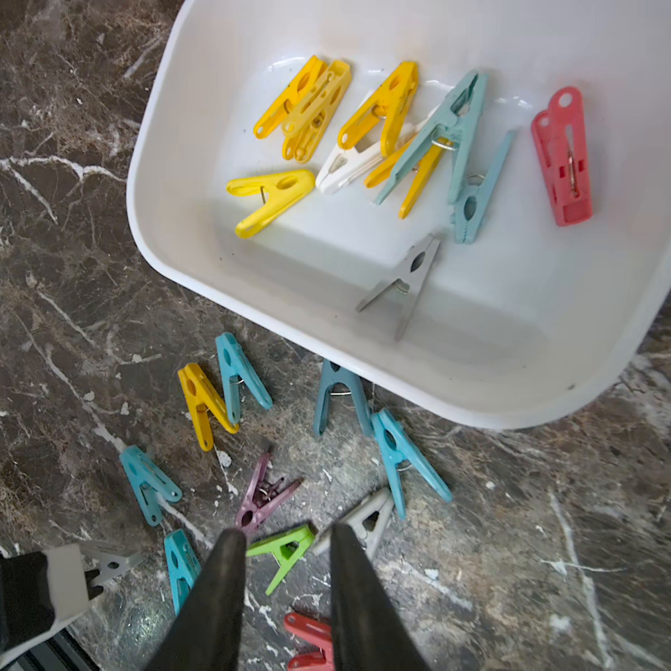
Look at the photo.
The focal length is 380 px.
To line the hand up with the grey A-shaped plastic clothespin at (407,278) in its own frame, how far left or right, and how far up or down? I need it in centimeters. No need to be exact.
7 cm right, then 2 cm up
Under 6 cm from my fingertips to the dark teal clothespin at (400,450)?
No
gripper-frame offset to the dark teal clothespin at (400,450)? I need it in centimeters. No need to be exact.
6 cm right, then 6 cm down, then 10 cm forward
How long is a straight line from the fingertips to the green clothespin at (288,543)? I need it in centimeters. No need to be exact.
17 cm
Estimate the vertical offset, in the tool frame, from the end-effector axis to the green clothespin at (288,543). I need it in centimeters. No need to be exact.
14 cm down
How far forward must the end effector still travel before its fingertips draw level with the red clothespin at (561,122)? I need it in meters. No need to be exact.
0.13 m
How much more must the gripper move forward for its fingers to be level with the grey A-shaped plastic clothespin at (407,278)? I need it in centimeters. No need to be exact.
14 cm
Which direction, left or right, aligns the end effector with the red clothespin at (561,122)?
Right
